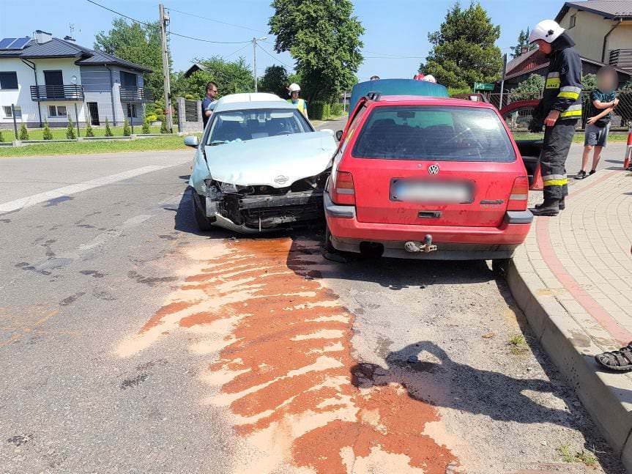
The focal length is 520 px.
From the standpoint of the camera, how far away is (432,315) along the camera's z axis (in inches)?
163

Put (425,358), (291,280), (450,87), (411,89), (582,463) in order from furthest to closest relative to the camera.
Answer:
(450,87)
(411,89)
(291,280)
(425,358)
(582,463)

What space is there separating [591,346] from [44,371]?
11.1ft

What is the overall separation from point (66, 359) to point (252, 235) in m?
3.31

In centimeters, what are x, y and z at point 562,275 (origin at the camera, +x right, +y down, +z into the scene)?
(216, 34, 457)

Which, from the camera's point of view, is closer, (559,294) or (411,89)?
(559,294)

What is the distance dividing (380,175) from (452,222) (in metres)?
0.74

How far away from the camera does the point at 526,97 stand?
27.9 metres

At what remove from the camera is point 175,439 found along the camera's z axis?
2.57 metres

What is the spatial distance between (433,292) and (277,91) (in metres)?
57.4

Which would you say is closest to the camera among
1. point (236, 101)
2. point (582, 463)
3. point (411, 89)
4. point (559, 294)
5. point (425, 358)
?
point (582, 463)

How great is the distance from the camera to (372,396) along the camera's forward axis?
116 inches

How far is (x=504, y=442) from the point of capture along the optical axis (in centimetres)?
258

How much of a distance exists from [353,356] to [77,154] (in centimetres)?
1952

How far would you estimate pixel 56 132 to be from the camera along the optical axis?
42719 mm

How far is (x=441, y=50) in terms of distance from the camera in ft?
176

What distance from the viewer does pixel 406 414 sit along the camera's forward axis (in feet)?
9.14

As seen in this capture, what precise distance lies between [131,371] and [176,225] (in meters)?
4.21

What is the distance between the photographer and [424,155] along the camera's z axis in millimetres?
4559

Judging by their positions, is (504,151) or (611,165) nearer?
(504,151)

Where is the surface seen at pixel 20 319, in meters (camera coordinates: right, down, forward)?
(-2.30, 0.64, 4.04)

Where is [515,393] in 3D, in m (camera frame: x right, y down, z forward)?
(1.16, 0.91, 3.03)

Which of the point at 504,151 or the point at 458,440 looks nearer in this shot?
the point at 458,440
